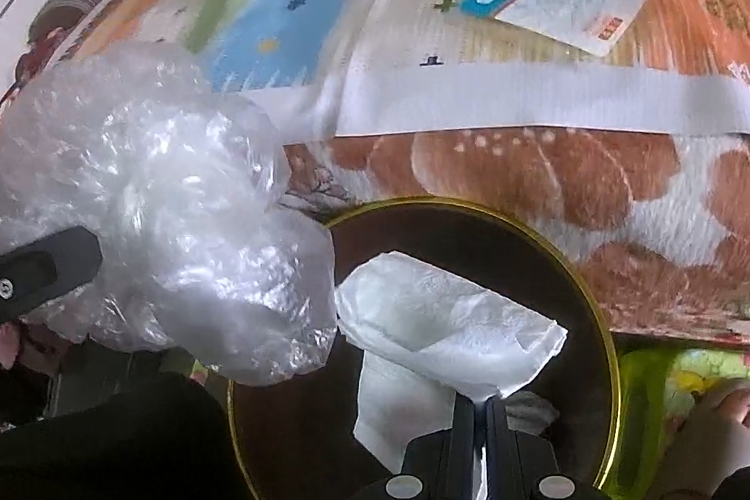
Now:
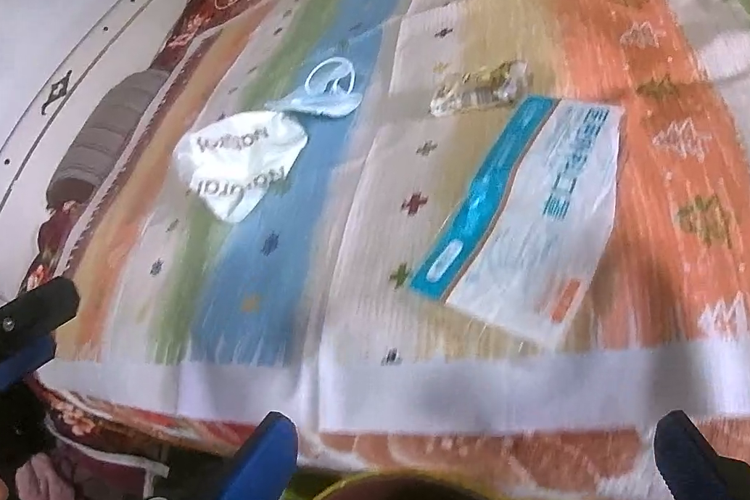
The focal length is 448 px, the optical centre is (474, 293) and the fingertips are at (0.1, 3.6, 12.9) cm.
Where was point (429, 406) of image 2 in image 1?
[467, 100]
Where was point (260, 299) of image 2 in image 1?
[280, 41]
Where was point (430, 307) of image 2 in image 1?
[477, 23]
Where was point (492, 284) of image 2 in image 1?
[540, 11]
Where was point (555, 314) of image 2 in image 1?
[601, 34]
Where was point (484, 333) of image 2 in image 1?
[532, 42]
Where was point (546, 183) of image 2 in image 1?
out of view
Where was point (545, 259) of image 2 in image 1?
[590, 2]
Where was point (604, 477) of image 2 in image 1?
[637, 199]
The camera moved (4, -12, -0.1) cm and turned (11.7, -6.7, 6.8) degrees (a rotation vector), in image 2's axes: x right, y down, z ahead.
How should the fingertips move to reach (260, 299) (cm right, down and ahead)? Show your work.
Same point in image 1: (280, 41)
Lens distortion: too large to triangulate
Estimated depth ≈ 32.5 cm
Right of the camera ≈ -17.0 cm
Down from the camera ≈ 0.5 cm
From the fingertips = (right, down, depth) − fingertips = (-17.0, 0.5, 32.5) − (0.1, 3.6, 12.9) = (-17.1, -3.1, 19.6) cm
Between the fingers? no
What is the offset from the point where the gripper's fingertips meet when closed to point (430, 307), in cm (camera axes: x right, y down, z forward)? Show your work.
Same point in image 1: (477, 23)
Lens distortion: too large to triangulate
Estimated depth ≈ 26.4 cm
Right of the camera = (x − centre x) × depth / focal length = (430 − 474) × 26.4 / 448 = -2.6 cm
Down from the camera = (y − centre y) × depth / focal length = (307 − 293) × 26.4 / 448 = 0.8 cm
From the fingertips = (right, down, depth) − fingertips = (-2.6, 0.8, 26.4) − (0.1, 3.6, 12.9) = (-2.7, -2.8, 13.5) cm
Between the fingers? no
